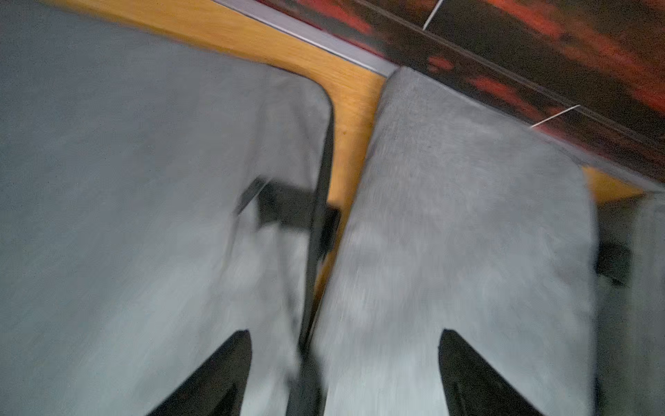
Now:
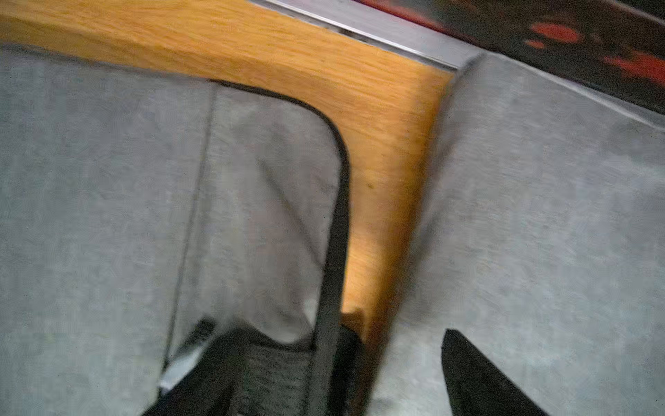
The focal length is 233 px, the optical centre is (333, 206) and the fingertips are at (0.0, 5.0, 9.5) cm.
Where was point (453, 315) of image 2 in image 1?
[384, 184]
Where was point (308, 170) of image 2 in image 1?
[314, 110]
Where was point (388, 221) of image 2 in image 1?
[353, 152]
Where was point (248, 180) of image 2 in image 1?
[284, 111]
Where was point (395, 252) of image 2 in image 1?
[357, 169]
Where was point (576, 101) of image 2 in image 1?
[444, 92]
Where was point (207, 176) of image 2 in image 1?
[265, 107]
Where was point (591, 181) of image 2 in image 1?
[451, 128]
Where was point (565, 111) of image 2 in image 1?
[438, 96]
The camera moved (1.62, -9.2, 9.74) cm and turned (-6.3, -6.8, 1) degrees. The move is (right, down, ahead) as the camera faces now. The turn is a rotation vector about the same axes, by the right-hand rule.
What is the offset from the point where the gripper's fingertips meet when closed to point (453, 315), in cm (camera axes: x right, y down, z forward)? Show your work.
Same point in image 1: (384, 184)
Lens distortion: small
With the camera's turn undone = (384, 184) rotated by (6.3, 6.8, -1) degrees = (414, 155)
Disparity in y = 155 - 315 = -160 px
Pixels from centre = 155 - 206 = -51 px
Depth = (focal length · move down - pixels from centre · move ahead) / disparity = (233 · (-9.2) - (-51) · 9.74) / (-160) = (-2143.6 - (-496.74)) / (-160) = -1646.86 / (-160) = 10.3 cm
Right of the camera ≈ 5.3 cm
Down from the camera ≈ 4.5 cm
From the fingertips = (right, down, depth) - fingertips = (5.3, 4.5, 10.3) - (0.0, 5.0, 9.5) = (5.3, -0.5, 0.8) cm
If I closed now, would that point be between the fingertips? no
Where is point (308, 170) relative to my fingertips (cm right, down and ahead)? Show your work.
Same point in image 1: (314, 110)
Lens distortion: small, but non-square pixels can throw off triangulation
Depth ≈ 12.2 cm
Right of the camera = (x - centre x) · depth / focal length = (308 - 333) · 12.2 / 233 = -1.3 cm
Down from the camera = (y - centre y) · depth / focal length = (170 - 206) · 12.2 / 233 = -1.9 cm
From the fingertips = (right, down, depth) - fingertips = (-1.3, -1.9, 12.2) - (0.0, 5.0, 9.5) = (-1.3, -6.9, 2.7) cm
If I closed now, would that point be between the fingertips? no
